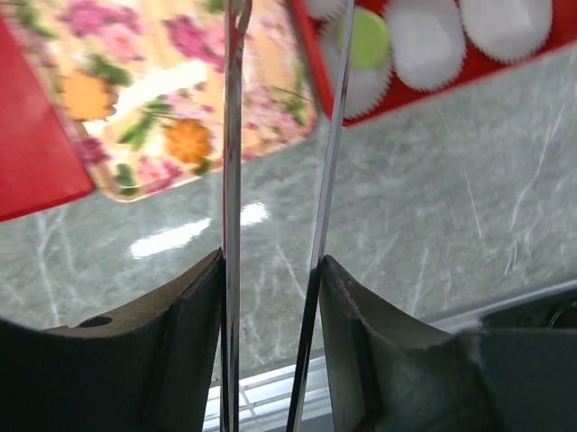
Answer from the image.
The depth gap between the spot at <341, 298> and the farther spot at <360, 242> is 11.1 in.
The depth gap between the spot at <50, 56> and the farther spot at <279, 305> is 3.8 in.
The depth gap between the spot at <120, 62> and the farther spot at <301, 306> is 3.7 in.
